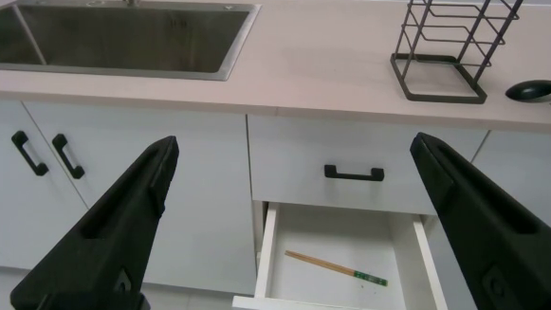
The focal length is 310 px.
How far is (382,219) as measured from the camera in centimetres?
77.8

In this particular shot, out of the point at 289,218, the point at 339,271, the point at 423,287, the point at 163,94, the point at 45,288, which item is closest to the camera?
the point at 45,288

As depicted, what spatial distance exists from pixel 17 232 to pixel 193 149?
0.603 m

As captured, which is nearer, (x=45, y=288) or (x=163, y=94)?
(x=45, y=288)

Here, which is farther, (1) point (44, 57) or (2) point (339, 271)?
(1) point (44, 57)

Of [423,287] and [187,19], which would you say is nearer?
[423,287]

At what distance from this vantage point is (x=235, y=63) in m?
0.559

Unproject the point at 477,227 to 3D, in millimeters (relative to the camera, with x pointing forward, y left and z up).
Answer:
(89, -59, -21)

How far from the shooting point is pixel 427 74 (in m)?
0.532

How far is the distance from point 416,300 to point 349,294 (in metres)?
0.132

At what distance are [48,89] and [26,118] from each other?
95 mm

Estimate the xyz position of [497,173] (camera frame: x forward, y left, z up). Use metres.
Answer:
(0.518, -0.373, -0.032)

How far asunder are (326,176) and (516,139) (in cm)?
29.2

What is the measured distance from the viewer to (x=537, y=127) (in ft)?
1.446

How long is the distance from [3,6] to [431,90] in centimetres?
107.6

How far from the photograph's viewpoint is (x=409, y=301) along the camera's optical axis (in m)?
0.613

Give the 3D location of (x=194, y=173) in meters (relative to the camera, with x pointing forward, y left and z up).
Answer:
(0.577, 0.151, -0.036)

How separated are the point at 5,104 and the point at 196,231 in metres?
0.416

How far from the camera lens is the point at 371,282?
2.181ft

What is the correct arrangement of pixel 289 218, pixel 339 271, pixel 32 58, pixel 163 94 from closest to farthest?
pixel 163 94
pixel 339 271
pixel 289 218
pixel 32 58

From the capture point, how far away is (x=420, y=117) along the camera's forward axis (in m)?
0.444

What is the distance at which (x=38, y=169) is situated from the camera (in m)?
0.597

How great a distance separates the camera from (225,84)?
499mm
